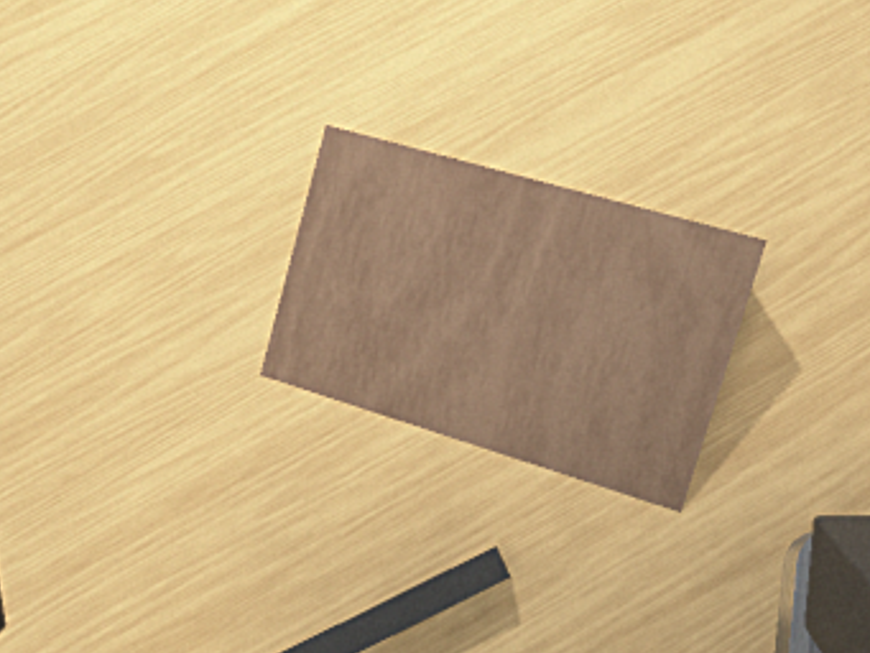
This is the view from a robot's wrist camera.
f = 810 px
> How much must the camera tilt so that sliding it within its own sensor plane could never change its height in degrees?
19
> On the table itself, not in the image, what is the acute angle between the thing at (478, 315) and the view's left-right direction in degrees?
19
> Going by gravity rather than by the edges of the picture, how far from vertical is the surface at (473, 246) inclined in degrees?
70
